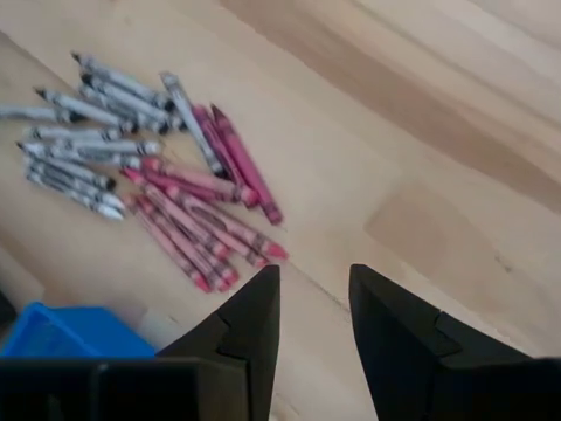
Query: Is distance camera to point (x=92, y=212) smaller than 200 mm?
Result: no
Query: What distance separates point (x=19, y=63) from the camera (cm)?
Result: 29.9
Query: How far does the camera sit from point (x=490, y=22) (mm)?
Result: 230
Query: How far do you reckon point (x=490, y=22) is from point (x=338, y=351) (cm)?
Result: 22.8
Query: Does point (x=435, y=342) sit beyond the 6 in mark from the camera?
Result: no
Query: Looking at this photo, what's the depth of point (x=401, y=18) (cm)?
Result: 24.0
